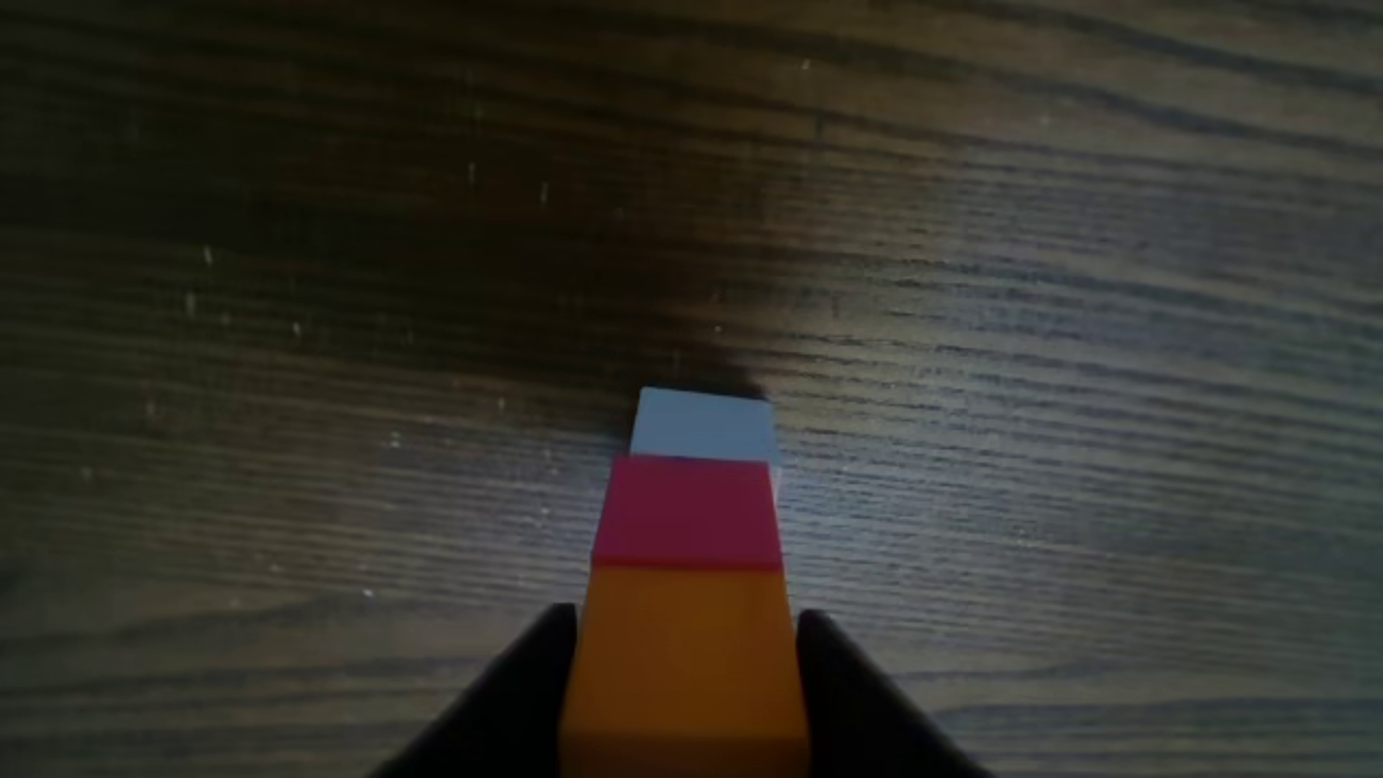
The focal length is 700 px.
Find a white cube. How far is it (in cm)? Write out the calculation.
Pixel: (703, 424)
Endpoints: (639, 410), (778, 448)
Apparent size = sqrt((778 - 639)**2 + (448 - 410)**2) = 144 px
True size ~ 2.7 cm
Depth = focal length * true size / apparent size = 700 * 2.7 / 144 = 13.1 cm
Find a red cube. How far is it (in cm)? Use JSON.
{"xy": [688, 515], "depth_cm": 10.2}
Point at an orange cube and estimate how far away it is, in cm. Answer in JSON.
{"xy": [688, 703], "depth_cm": 7.2}
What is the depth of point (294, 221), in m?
0.13
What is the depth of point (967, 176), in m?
0.12
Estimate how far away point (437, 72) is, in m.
0.12
